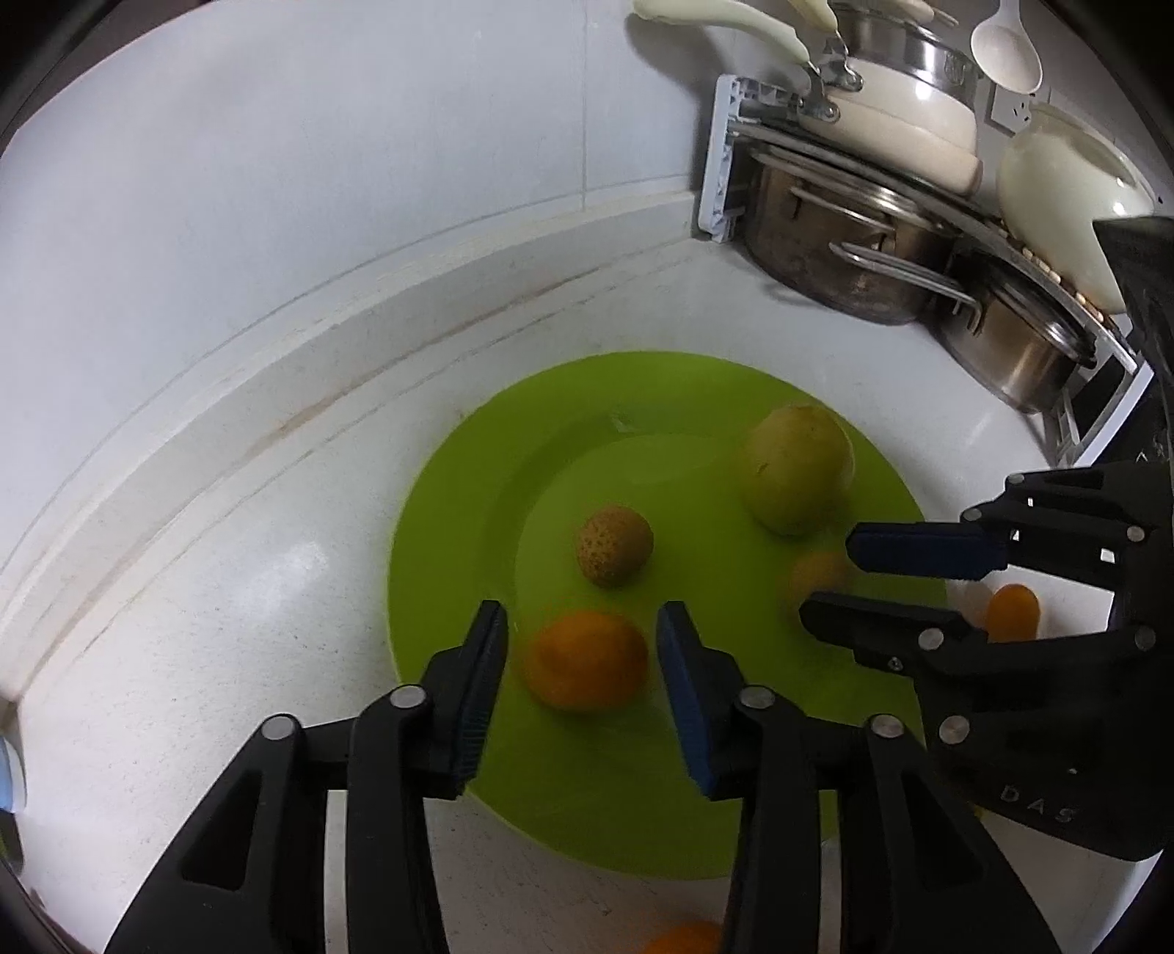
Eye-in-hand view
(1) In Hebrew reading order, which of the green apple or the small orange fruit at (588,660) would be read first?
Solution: The green apple.
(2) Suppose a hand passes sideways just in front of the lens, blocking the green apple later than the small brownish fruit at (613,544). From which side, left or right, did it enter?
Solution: Left.
